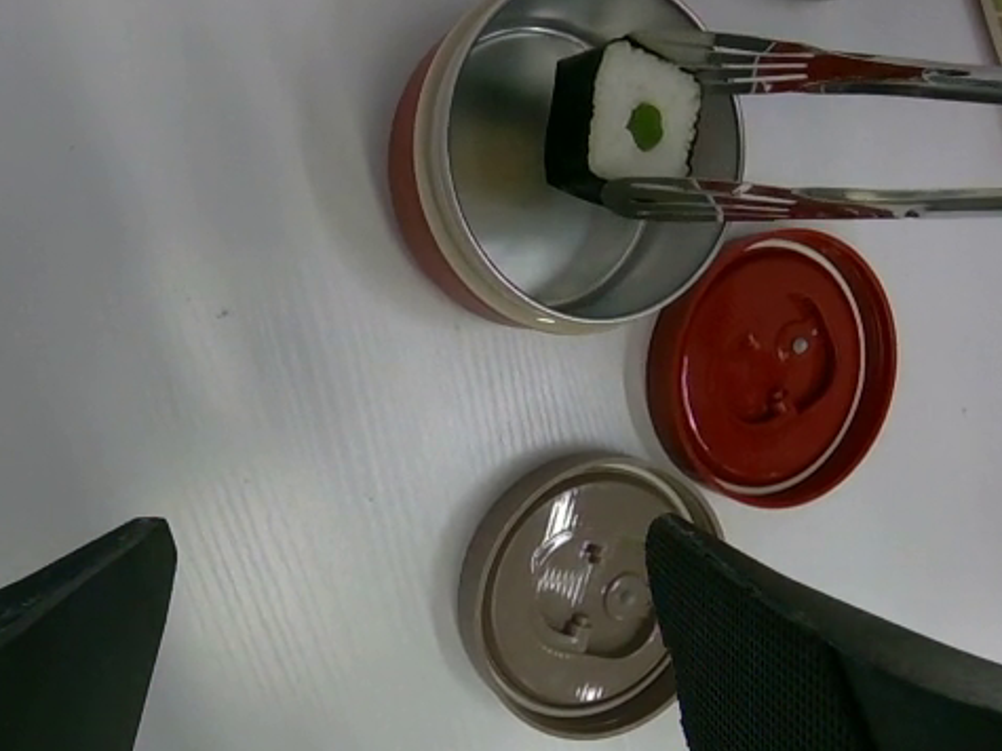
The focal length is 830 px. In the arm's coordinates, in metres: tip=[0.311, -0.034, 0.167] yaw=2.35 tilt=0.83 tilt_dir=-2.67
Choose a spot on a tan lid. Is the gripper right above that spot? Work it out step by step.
Tan lid: at (562, 631)
Where the gripper would land: (275, 451)
Error right in the picture ≈ 0.116 m
Error up in the picture ≈ -0.079 m
Picture right, in the arm's axes = (cos(yaw), sin(yaw)) = (cos(2.35), sin(2.35)) = (-0.703, 0.711)
Picture up, in the arm's axes = (-sin(yaw), cos(yaw)) = (-0.711, -0.703)
Move = error right · picture right + error up · picture up = 0.116 · (-0.703, 0.711) + (-0.079) · (-0.711, -0.703) = (-0.025, 0.138) m
Goal = tip + move = (0.311, -0.034) + (-0.025, 0.138) = (0.286, 0.104) m
Length of the move = √((-0.025)² + 0.138²) = 0.140 m
Lined up (within 0.02 m)? 0.140 ≥ 0.02, so no
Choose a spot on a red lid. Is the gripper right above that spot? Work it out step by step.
Red lid: at (773, 366)
Where the gripper would land: (275, 451)
Error right in the picture ≈ 0.214 m
Error up in the picture ≈ 0.027 m
Picture right, in the arm's axes = (cos(yaw), sin(yaw)) = (cos(2.35), sin(2.35)) = (-0.703, 0.711)
Picture up, in the arm's axes = (-sin(yaw), cos(yaw)) = (-0.711, -0.703)
Move = error right · picture right + error up · picture up = 0.214 · (-0.703, 0.711) + 0.027 · (-0.711, -0.703) = (-0.170, 0.133) m
Goal = tip + move = (0.311, -0.034) + (-0.170, 0.133) = (0.141, 0.099) m
Length of the move = √((-0.170)² + 0.133²) = 0.216 m
Lined up (within 0.02 m)? 0.216 ≥ 0.02, so no
